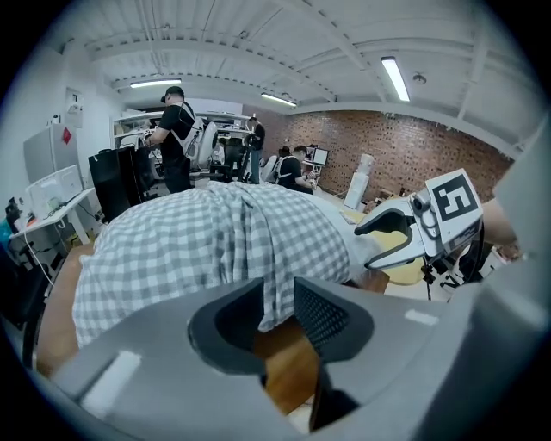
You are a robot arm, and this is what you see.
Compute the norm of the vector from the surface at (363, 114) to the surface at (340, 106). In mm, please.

~745mm

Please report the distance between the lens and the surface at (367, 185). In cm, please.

~270.8cm

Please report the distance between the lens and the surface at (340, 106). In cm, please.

~280.7cm

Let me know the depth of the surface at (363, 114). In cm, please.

~242.9cm

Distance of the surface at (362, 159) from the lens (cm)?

~247.1cm

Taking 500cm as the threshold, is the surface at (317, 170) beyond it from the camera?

no

